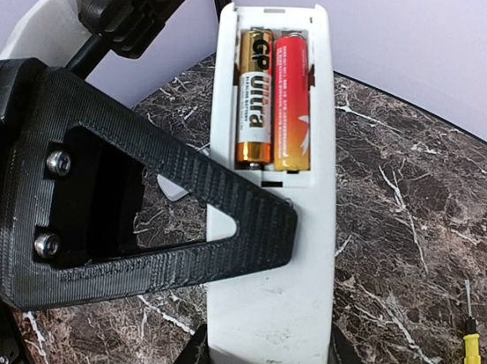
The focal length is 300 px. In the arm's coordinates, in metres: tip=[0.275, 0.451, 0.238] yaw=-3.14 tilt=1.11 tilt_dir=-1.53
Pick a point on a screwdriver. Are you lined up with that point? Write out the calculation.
Screwdriver: at (472, 363)
Where the gripper would land if lowered vertically: (268, 338)
Error right in the image ≈ 0.203 m
Error up in the image ≈ -0.023 m
Image right, in the arm's axes = (cos(yaw), sin(yaw)) = (cos(-3.14), sin(-3.14)) = (-1.000, -0.002)
Image up, in the arm's axes = (-sin(yaw), cos(yaw)) = (0.002, -1.000)
Move = error right * image right + error up * image up = 0.203 * (-1.000, -0.002) + (-0.023) * (0.002, -1.000) = (-0.203, 0.023) m
New position = tip + move = (0.275, 0.451) + (-0.203, 0.023) = (0.072, 0.474) m
Distance to move = sqrt((-0.203)^2 + 0.023^2) = 0.204 m
Lined up (within 0.02 m)? 0.204 >= 0.02, so no
